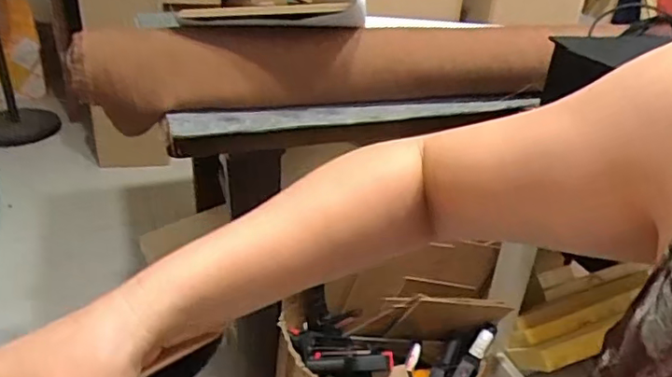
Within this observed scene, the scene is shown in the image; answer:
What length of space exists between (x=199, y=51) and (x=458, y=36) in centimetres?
45.8

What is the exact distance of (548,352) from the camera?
114.3cm

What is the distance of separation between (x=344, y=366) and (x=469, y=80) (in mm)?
583

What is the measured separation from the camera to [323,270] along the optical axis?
0.372m

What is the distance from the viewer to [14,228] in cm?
186.9

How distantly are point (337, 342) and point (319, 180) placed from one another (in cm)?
84.0

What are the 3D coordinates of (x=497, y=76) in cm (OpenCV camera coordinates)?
(29.1, -20.4, 103.8)

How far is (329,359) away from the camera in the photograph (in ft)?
3.614

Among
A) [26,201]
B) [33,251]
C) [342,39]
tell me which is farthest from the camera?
[26,201]

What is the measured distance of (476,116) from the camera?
3.349 feet

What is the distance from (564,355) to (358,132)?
2.017 ft

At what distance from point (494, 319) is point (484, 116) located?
41.9 centimetres

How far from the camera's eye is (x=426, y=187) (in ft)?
1.261

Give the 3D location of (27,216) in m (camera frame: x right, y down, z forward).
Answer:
(-1.031, 0.095, 1.916)

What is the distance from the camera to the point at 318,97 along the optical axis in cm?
102.2

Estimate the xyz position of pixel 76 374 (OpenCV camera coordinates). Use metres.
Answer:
(-0.128, 0.092, 0.282)

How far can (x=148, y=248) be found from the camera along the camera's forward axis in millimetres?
1420

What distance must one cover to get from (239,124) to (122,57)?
0.635 ft

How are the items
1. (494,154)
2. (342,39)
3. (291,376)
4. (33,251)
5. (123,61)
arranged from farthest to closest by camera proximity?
(33,251) > (291,376) > (342,39) > (123,61) > (494,154)

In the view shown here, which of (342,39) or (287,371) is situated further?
(287,371)

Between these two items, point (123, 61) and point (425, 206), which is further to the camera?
point (123, 61)

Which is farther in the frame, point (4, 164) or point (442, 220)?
point (4, 164)

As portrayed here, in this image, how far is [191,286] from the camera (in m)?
0.318
